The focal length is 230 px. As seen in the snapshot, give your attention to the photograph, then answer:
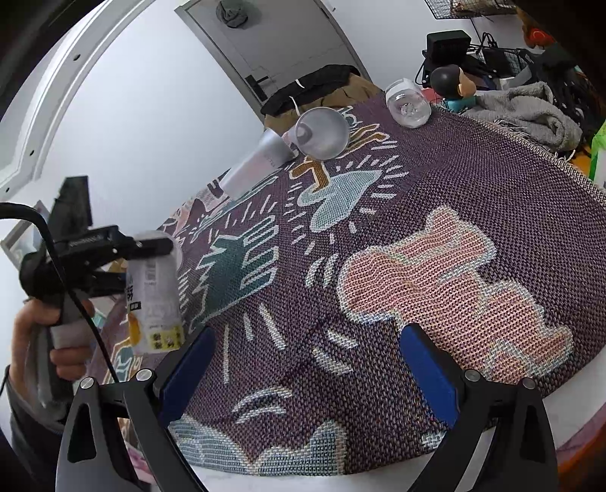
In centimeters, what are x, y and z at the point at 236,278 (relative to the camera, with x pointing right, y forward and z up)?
(-7.9, 25.5, -2.1)

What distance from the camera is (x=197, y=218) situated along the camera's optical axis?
0.558m

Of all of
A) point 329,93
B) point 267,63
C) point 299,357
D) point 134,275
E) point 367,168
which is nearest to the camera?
point 299,357

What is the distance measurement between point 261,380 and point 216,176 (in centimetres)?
191.4

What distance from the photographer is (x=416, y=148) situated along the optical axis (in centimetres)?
24.1

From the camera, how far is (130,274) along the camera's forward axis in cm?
18.5

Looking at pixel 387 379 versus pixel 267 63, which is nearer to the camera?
pixel 387 379

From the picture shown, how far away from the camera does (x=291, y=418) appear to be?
12.0 cm

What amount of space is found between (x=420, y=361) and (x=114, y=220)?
272.1cm

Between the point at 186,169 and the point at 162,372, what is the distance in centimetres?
201.5

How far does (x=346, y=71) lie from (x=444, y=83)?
78.8 cm

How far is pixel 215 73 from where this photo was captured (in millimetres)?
1195

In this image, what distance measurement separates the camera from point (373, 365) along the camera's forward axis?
121 mm

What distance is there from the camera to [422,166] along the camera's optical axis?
0.688ft

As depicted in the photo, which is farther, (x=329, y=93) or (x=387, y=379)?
(x=329, y=93)

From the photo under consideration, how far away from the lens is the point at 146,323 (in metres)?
0.177

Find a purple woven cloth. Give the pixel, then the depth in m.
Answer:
(436, 197), 0.171 m

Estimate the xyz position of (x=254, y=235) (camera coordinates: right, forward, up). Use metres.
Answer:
(-0.069, 0.303, 0.033)
